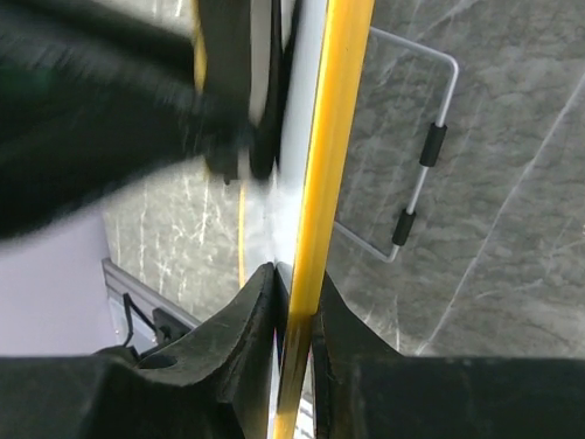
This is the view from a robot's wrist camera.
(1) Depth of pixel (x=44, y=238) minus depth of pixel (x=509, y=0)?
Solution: 20 inches
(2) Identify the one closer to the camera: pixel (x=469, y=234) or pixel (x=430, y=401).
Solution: pixel (x=430, y=401)
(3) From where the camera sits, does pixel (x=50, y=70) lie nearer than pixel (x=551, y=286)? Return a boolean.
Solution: true
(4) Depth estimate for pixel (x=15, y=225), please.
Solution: 5 inches
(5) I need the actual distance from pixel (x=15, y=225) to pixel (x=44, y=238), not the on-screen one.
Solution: 28 inches
